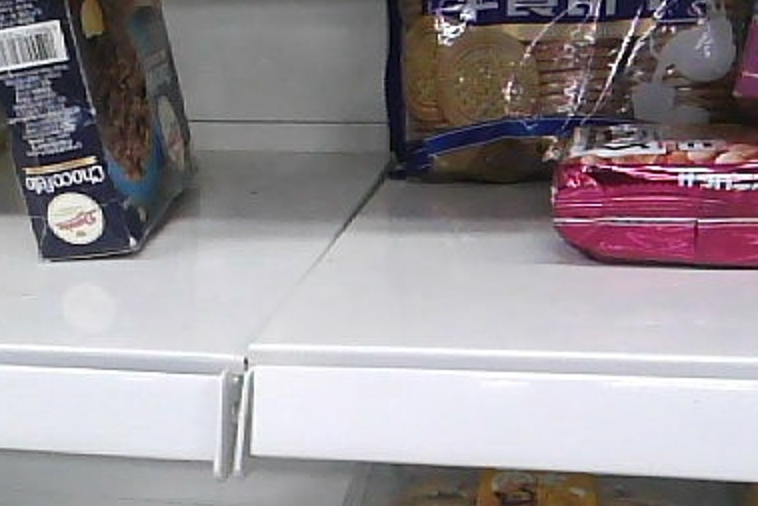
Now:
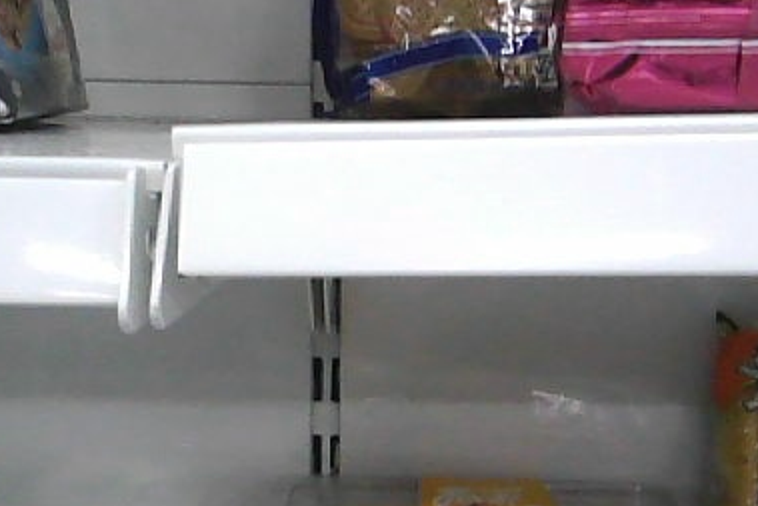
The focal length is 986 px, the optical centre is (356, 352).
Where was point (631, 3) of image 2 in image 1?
[605, 187]
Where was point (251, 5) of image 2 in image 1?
[335, 53]
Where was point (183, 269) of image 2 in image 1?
[255, 452]
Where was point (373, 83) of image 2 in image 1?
[432, 157]
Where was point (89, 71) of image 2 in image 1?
[199, 111]
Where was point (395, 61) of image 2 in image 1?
[451, 139]
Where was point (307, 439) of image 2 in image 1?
hidden
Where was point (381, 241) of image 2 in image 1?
[387, 442]
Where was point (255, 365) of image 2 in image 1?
hidden
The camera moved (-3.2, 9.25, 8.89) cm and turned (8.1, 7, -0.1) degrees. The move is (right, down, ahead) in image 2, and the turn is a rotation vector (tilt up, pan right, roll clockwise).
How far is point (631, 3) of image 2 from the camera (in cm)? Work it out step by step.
In image 1: (605, 187)
Lens distortion: small
Without the rotation = (605, 187) rotated by (-8.1, -7, 0.1) degrees = (478, 330)
Parallax in y = 330 - 3 = 327 px
Pixels from centre = 330 - 352 = -22 px
Depth = (focal length × move down - pixels from centre × move ahead) / parallax = (986 × 9.25 - (-22) × 8.89) / 327 = (9120.5 - (-195.58)) / 327 = 9316.08 / 327 = 28.5 cm
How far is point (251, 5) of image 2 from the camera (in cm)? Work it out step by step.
In image 1: (335, 53)
Lens distortion: small
Without the rotation = (335, 53) rotated by (-8.1, -7, 0.1) degrees = (216, 198)
Parallax in y = 198 - 5 = 193 px
Pixels from centre = 198 - 352 = -154 px
Depth = (focal length × move down - pixels from centre × move ahead) / parallax = (986 × 9.25 - (-154) × 8.89) / 193 = (9120.5 - (-1369.06)) / 193 = 10489.56 / 193 = 54.4 cm
